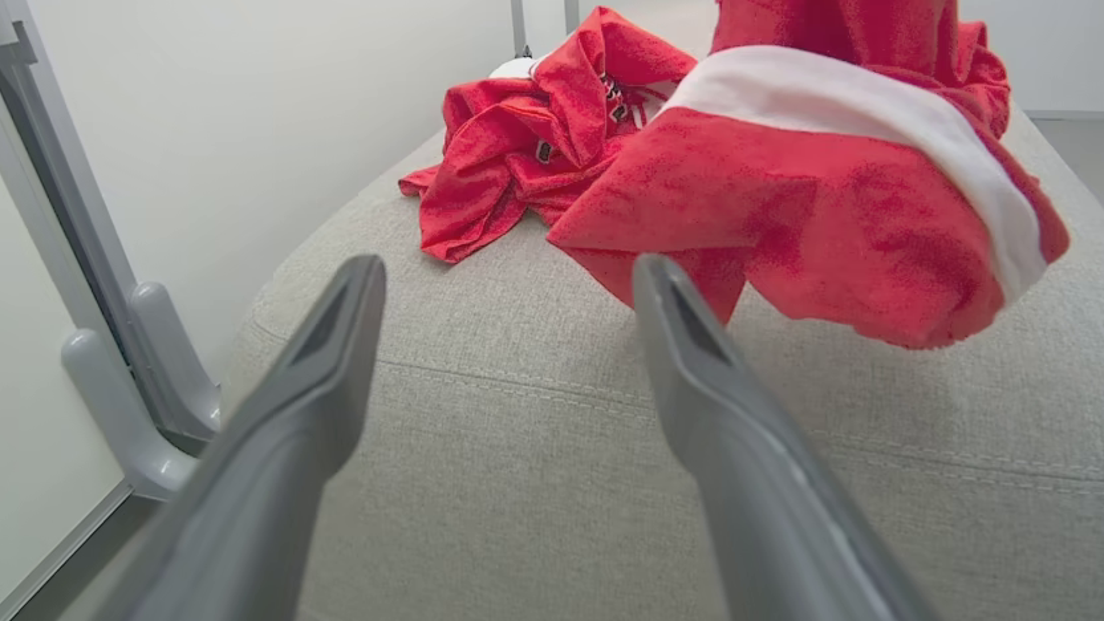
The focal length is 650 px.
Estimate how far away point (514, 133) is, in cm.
39.2
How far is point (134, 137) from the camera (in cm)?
62.1
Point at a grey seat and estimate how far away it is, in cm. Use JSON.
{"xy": [1050, 463], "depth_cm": 24.7}
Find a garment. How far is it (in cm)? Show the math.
Position in the image: (543, 125)
Edges: (422, 240), (629, 22)
Size in pixels = √((629 - 422)² + (240 - 22)²) = 301 px
True size ≈ 17.8 cm
Distance from the camera = focal length · true size / size in pixels = 650 · 17.8 / 301 = 38.4 cm
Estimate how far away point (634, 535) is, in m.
0.298
